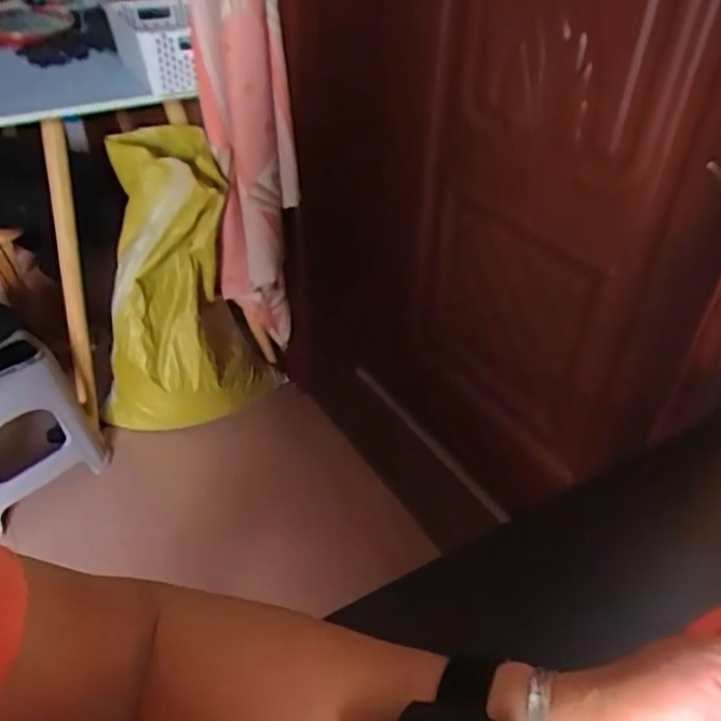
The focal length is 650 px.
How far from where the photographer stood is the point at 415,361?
5.398 ft

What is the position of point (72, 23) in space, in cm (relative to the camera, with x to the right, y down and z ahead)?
(-65.4, -76.7, 147.9)

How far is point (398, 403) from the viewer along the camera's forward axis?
5.757 ft

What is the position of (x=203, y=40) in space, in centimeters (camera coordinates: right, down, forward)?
(-26.9, -54.8, 111.3)

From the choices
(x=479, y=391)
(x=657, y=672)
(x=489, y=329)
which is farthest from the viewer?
(x=479, y=391)

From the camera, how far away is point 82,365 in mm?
1373

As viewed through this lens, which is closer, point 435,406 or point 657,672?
point 657,672

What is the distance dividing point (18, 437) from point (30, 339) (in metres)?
0.193

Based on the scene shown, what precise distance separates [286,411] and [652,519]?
1.104 metres

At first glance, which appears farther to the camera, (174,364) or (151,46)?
(174,364)

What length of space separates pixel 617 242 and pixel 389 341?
2.309 ft

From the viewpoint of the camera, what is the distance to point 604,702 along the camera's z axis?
24.8 cm

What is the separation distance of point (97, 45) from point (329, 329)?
82.1cm

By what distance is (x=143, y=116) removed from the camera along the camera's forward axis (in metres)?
1.403

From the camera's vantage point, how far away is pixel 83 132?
1729mm

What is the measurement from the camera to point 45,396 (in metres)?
1.230

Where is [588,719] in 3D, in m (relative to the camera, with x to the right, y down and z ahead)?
(0.087, 0.137, 0.247)

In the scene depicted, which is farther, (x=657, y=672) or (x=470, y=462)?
(x=470, y=462)

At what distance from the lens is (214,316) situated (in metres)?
1.451

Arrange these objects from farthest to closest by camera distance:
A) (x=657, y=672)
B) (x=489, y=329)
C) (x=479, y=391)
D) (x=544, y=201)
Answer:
(x=479, y=391), (x=489, y=329), (x=544, y=201), (x=657, y=672)

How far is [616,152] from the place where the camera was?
88.2 centimetres

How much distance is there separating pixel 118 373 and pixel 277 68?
0.728 m

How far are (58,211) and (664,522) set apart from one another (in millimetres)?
1164
